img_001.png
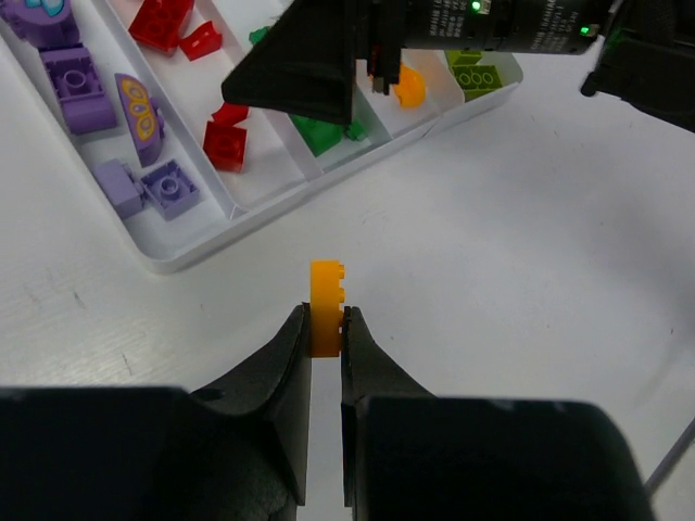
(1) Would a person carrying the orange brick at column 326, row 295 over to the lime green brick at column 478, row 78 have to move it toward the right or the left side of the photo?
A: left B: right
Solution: B
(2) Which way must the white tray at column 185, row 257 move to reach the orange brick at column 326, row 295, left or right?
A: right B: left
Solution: A
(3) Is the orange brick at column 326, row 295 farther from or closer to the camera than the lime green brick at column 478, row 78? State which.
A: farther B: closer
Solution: B
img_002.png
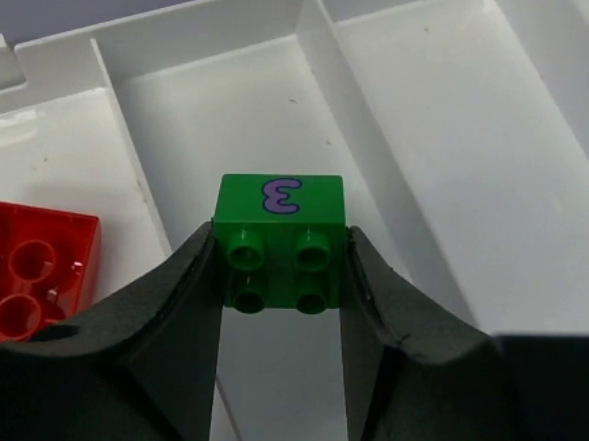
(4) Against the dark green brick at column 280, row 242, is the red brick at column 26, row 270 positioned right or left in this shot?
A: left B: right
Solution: A
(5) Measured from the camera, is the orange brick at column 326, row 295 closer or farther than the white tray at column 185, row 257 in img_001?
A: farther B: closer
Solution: B
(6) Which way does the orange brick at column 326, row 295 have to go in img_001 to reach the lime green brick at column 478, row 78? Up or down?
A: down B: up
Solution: B
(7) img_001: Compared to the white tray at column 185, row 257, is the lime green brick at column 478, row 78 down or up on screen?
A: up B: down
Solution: A
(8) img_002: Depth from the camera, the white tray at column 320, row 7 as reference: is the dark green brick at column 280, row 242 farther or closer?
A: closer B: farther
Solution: A
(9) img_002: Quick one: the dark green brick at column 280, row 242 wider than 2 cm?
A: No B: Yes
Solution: B
